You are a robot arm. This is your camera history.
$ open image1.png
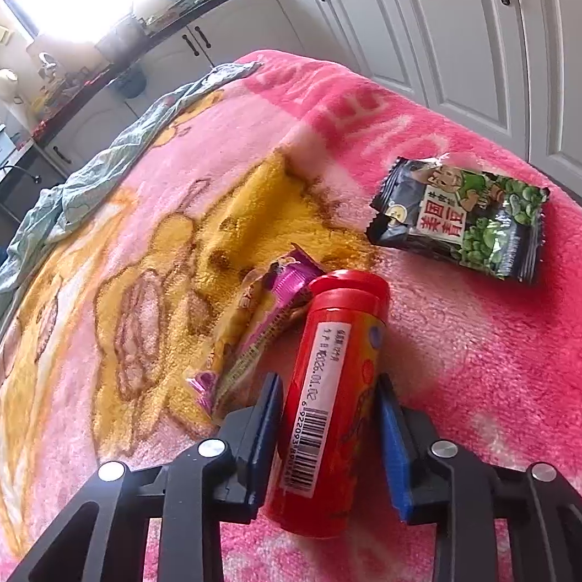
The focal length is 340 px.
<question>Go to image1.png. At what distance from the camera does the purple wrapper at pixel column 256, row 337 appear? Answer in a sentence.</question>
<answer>Seen from the camera, the purple wrapper at pixel column 256, row 337 lies at a depth of 13.8 cm.</answer>
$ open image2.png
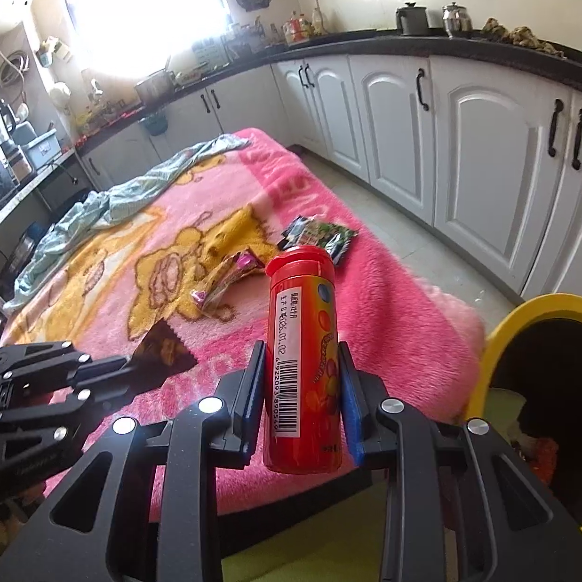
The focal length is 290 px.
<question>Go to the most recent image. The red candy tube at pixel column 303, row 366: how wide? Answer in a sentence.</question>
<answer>Measured across, the red candy tube at pixel column 303, row 366 comes to 2.7 cm.</answer>
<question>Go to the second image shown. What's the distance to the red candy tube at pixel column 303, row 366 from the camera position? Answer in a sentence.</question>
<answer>The distance from the camera to the red candy tube at pixel column 303, row 366 comes out to 9.8 cm.</answer>
